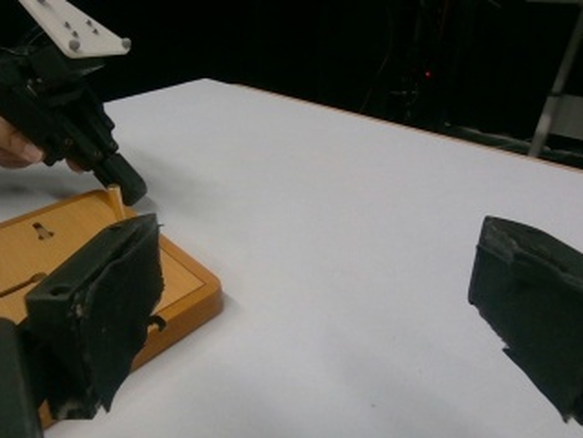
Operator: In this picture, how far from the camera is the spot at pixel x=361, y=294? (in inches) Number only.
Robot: 10.1
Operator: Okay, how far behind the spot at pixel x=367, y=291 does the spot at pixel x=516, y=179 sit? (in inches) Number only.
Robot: 5.4
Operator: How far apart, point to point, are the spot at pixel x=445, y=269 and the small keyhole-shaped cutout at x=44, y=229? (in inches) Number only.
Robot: 11.4
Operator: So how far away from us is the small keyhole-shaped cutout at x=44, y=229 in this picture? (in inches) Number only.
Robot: 11.1
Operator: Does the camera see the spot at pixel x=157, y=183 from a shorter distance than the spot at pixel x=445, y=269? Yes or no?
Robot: no
